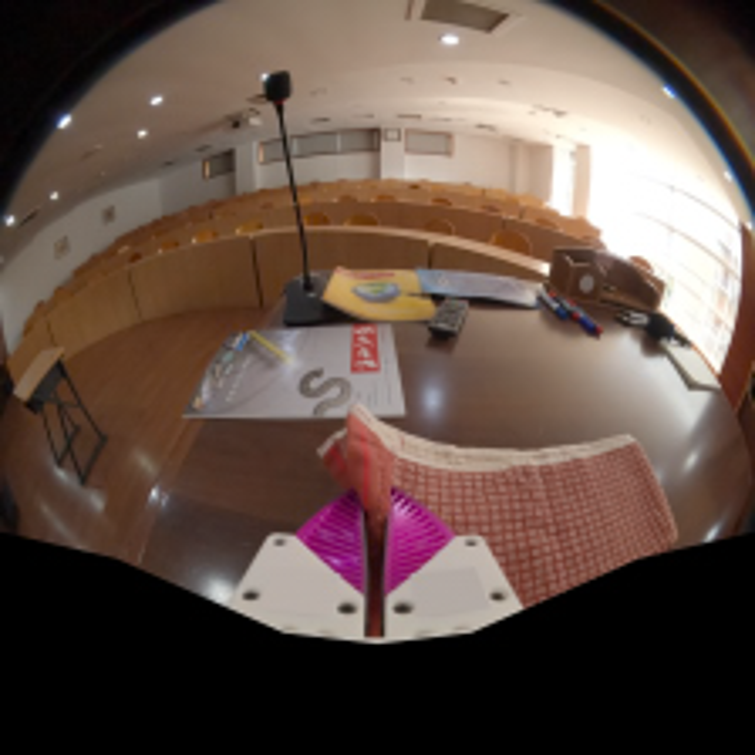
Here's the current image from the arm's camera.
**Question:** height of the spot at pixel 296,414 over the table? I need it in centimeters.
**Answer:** 0.0

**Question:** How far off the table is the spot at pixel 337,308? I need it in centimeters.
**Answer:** 1.8

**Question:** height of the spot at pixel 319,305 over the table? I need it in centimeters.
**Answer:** 1.9

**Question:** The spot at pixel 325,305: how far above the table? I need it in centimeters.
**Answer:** 2.0

